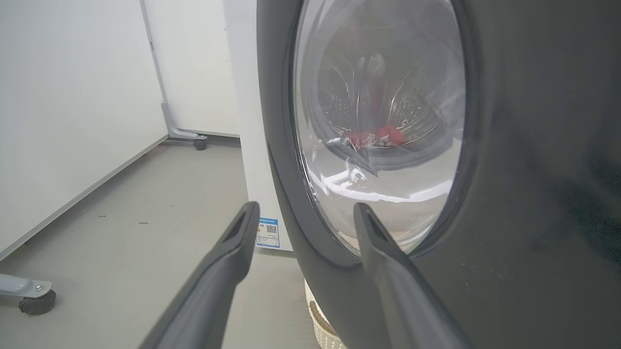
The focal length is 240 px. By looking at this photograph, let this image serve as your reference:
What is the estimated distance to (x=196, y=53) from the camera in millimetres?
910

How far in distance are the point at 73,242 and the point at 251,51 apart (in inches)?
28.03

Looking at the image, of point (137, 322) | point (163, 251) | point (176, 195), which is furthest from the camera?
point (176, 195)

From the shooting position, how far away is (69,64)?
634 millimetres

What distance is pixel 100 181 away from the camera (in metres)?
0.786

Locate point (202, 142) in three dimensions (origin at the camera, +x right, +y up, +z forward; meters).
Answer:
(-0.488, 0.128, 1.083)

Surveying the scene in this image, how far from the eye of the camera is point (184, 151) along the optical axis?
3.550ft

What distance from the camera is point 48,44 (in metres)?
0.572

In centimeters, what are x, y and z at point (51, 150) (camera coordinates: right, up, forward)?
(-70.9, 5.7, 62.0)

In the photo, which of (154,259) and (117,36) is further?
(117,36)

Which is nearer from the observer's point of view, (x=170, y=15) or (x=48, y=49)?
(x=48, y=49)

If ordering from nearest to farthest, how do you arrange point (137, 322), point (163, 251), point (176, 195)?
point (137, 322) < point (163, 251) < point (176, 195)

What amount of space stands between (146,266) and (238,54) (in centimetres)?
54.4

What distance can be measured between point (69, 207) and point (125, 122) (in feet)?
1.112

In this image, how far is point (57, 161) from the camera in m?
0.636

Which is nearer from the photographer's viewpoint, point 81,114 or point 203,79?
point 81,114

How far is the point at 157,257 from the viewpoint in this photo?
1.943ft

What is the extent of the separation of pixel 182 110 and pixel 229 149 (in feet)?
0.862

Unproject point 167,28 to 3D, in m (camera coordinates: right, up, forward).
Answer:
(-0.534, 0.538, 0.871)

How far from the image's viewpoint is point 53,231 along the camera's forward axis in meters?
0.644

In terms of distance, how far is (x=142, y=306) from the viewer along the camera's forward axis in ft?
1.591

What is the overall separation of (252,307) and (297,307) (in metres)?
0.093

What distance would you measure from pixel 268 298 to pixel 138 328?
0.833 ft
